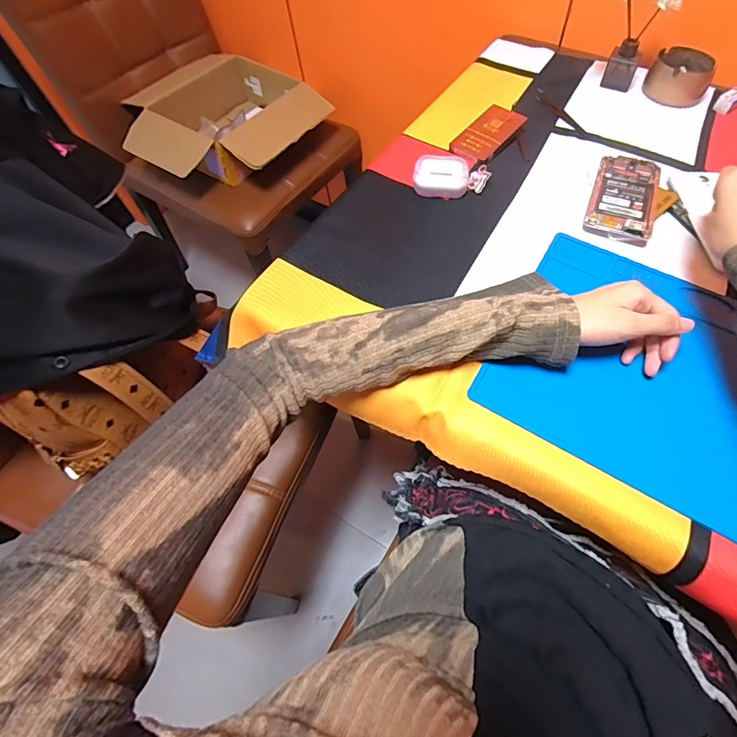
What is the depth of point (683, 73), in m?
0.619
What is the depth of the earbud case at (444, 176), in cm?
51.3
